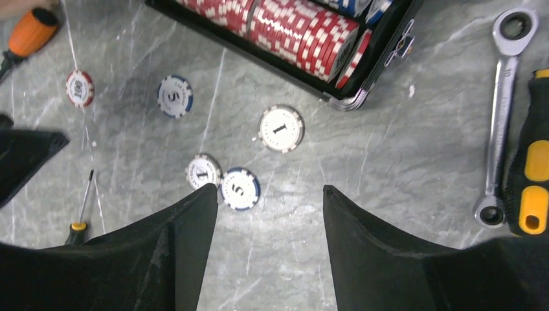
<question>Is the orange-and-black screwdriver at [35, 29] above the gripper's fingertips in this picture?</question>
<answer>Yes.</answer>
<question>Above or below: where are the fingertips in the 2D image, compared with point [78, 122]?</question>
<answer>In the 2D image, the fingertips are below point [78, 122].</answer>
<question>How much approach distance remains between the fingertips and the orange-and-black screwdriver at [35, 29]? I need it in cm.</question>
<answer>About 20.6 cm.</answer>
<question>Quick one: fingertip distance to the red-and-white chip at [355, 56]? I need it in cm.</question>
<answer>roughly 9.2 cm</answer>
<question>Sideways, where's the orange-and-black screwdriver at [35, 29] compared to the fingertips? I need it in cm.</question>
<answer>About 25.2 cm left.</answer>
